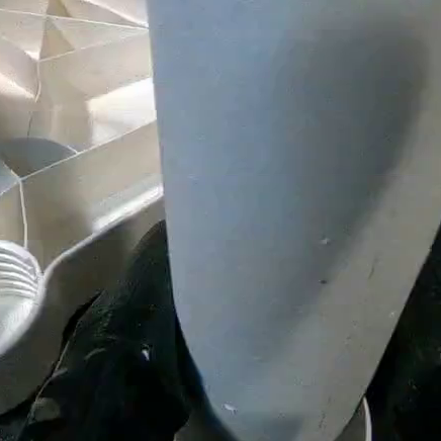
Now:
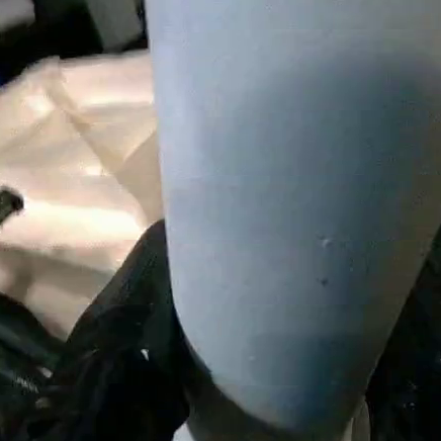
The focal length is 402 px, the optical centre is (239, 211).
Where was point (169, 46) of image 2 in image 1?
moved
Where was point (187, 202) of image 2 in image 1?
moved
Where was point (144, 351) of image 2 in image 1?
on the gripper
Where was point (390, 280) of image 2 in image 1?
on the gripper
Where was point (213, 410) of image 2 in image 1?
on the gripper
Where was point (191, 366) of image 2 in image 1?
on the gripper
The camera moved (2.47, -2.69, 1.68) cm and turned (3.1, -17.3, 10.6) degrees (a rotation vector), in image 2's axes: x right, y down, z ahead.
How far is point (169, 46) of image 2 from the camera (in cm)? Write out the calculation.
Match in image 1: it moved, so can't triangulate
Estimated depth ≈ 4.7 cm
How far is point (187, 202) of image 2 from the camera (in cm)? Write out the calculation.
Match in image 1: it moved, so can't triangulate
Estimated depth ≈ 5.5 cm
